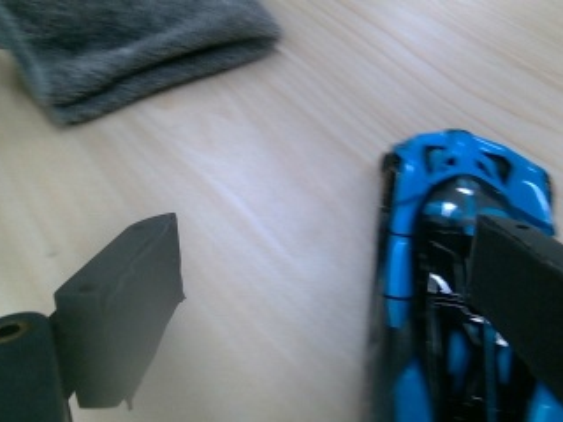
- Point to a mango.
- no mango visible
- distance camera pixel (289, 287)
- 16 centimetres
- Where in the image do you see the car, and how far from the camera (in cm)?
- (456, 291), 13 centimetres
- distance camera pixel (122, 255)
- 8 centimetres
